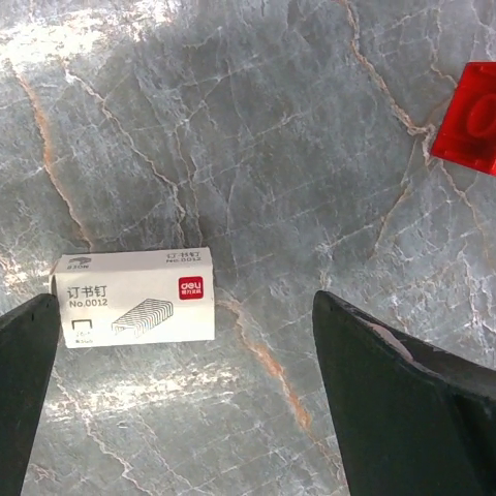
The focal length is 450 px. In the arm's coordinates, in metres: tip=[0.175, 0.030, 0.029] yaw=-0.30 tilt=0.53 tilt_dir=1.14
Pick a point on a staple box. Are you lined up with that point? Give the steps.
Staple box: pixel (134, 295)
Spot straight below the gripper: (182, 300)
Error right in the image ≈ -0.016 m
Error up in the image ≈ 0.002 m
Image right, in the arm's axes = (cos(yaw), sin(yaw)) = (cos(-0.30), sin(-0.30)) = (0.955, -0.296)
Image up, in the arm's axes = (-sin(yaw), cos(yaw)) = (0.296, 0.955)
Move = error right × image right + error up × image up = -0.016 × (0.955, -0.296) + 0.002 × (0.296, 0.955) = (-0.015, 0.007) m
Target = tip + move = (0.175, 0.030) + (-0.015, 0.007) = (0.160, 0.037) m
Distance to move = √((-0.015)² + 0.007²) = 0.017 m
Lined up (within 0.02 m)? 0.017 < 0.02, so yes
